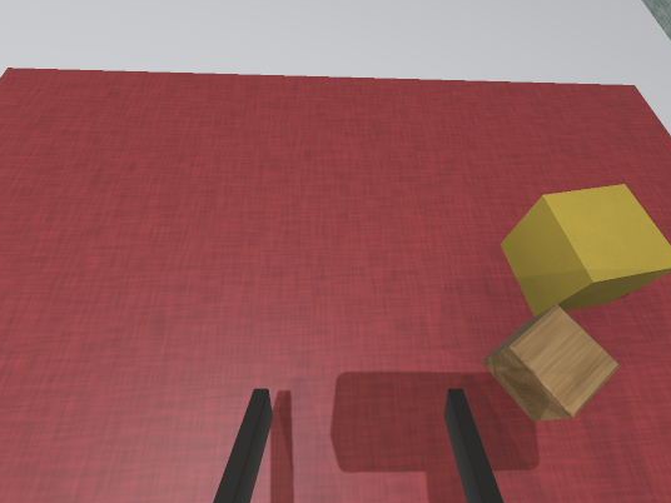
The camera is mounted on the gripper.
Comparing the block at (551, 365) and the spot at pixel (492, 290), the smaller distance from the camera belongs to the block at (551, 365).
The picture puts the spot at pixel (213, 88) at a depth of 224 mm.
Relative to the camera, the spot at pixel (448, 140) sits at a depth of 204 mm.
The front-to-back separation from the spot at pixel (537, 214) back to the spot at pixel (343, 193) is 46 mm.
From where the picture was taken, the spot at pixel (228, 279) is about 158 mm away.
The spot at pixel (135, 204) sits 178 mm from the camera.
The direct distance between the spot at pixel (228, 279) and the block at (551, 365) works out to 135 mm.
